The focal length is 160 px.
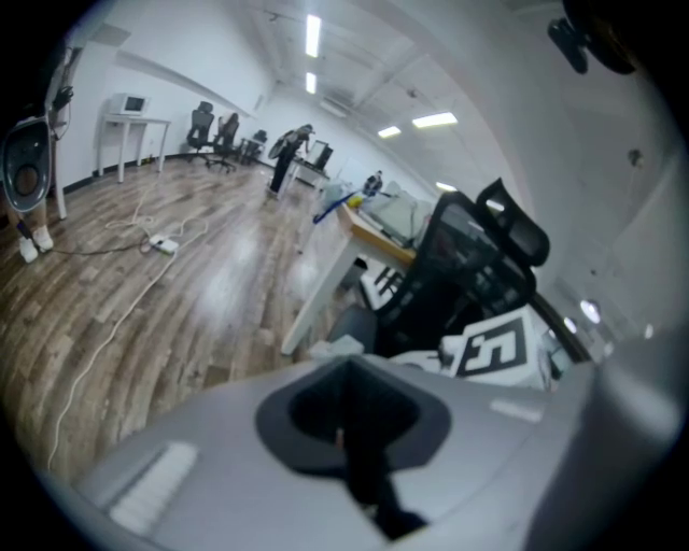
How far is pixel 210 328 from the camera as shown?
64.3cm

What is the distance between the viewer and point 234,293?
87.2 centimetres

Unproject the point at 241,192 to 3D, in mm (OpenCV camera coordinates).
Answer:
(-1598, -1301, 2069)

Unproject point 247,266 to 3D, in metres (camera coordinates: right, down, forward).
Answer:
(-0.734, -0.076, 1.094)

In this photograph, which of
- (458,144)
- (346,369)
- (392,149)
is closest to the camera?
(346,369)

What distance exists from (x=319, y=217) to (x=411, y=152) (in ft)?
18.231

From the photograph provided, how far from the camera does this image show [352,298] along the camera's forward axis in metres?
1.495

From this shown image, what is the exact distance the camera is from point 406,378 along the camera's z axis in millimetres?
74

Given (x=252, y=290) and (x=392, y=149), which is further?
(x=392, y=149)

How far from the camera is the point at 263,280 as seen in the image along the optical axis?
1081 mm

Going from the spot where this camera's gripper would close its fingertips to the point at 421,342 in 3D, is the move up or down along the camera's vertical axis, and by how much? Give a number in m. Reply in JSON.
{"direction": "down", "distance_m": 0.176}

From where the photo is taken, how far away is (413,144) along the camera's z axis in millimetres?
3734

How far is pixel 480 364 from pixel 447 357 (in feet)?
0.151

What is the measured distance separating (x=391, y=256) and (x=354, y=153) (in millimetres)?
5574

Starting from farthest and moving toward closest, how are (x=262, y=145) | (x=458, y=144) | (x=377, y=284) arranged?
(x=262, y=145), (x=458, y=144), (x=377, y=284)

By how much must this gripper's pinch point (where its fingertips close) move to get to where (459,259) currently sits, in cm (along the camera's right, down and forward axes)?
(33.8, -10.4, 32.4)

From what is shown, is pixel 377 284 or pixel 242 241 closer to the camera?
pixel 242 241

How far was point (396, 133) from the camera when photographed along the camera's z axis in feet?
12.117

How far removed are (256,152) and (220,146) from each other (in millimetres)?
2288

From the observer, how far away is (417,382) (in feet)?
0.225

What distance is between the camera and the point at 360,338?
0.268 m

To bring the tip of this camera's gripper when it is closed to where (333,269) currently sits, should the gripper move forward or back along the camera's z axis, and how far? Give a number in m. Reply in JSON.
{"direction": "forward", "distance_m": 0.371}

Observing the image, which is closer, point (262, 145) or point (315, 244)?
point (315, 244)

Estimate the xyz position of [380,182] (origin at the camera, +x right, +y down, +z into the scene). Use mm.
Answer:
(1067, -2890, 4487)

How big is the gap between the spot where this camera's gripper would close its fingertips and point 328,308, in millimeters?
1141

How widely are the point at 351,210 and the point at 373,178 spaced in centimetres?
496.9

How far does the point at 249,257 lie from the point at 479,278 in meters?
1.414
